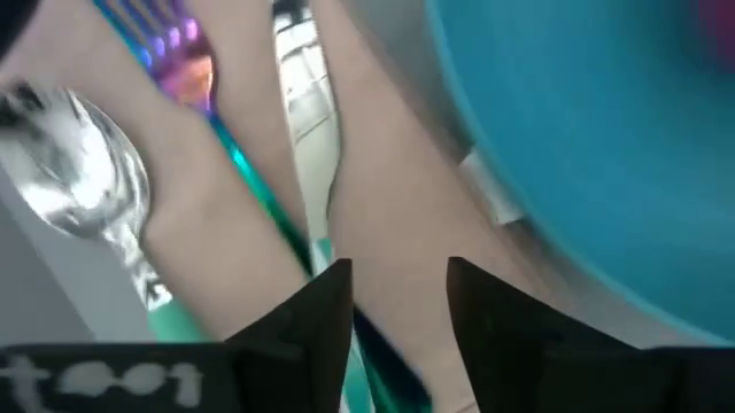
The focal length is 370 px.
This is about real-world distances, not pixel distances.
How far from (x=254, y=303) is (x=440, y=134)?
0.289 feet

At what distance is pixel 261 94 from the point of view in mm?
131

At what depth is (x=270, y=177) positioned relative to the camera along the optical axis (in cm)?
13.0

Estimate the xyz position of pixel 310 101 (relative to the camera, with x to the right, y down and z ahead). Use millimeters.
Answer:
(-20, -36, 124)

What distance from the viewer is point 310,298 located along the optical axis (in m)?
0.078

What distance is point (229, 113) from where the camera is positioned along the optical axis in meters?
0.131

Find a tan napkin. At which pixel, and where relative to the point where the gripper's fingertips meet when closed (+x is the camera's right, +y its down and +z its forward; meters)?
[230, 230], offset (-0.059, -0.012, 0.020)

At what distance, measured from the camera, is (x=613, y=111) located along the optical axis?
126 millimetres

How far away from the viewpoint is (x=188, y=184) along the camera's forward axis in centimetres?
13.0

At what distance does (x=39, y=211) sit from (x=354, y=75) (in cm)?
11.6

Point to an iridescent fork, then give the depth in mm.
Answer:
[188, 69], 127 mm

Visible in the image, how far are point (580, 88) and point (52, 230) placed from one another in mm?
188

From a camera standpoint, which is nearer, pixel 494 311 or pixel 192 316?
pixel 494 311

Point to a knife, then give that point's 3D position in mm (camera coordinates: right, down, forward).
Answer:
(310, 137), at (-20, -24, 124)

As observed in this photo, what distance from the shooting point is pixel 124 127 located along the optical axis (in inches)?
5.12

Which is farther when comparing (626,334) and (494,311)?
(626,334)

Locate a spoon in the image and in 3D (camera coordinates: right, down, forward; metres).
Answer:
(79, 182), at (-0.098, -0.009, 0.124)

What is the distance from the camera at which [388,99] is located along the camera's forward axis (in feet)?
0.434

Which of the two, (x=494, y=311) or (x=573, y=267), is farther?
(x=573, y=267)

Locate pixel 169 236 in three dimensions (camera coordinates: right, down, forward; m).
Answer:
(-0.070, 0.009, 0.129)

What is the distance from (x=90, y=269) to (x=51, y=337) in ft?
0.080
